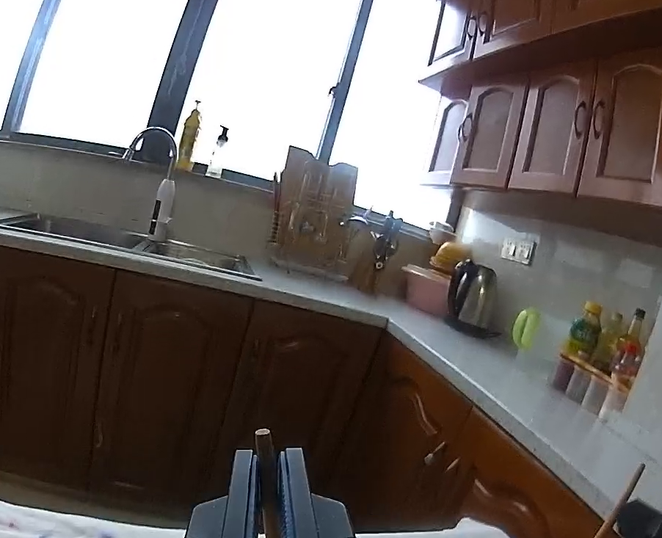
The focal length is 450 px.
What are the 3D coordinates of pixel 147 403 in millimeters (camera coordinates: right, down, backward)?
(-460, 334, -1065)

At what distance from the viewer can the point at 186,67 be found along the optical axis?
1.692m

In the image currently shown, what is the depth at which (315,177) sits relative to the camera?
5.298 ft

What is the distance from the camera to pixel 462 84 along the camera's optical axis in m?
1.705

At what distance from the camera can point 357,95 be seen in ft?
6.396

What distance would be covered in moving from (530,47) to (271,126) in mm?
1078

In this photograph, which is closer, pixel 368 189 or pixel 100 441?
pixel 100 441

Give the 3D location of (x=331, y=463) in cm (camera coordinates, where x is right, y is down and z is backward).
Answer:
(1.1, 54.4, -122.2)

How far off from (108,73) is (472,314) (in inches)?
64.86

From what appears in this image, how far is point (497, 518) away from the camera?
23.75 inches

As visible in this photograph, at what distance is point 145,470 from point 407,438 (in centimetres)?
70.8

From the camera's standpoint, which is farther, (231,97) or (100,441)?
(231,97)

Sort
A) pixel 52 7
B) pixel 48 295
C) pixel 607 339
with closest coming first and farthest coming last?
1. pixel 48 295
2. pixel 607 339
3. pixel 52 7

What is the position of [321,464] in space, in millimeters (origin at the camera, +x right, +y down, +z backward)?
(-16, 546, -1214)

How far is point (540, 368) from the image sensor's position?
1.142 metres

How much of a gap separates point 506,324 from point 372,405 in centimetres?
74.8

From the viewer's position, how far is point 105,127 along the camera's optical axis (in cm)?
163.5

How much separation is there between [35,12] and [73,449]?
175.8 centimetres

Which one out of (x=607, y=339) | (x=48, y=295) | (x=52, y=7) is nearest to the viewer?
(x=48, y=295)

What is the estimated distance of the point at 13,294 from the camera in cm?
93.1

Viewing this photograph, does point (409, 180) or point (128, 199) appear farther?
point (409, 180)

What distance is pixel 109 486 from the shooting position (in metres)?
1.071

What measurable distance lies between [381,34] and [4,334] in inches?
75.02
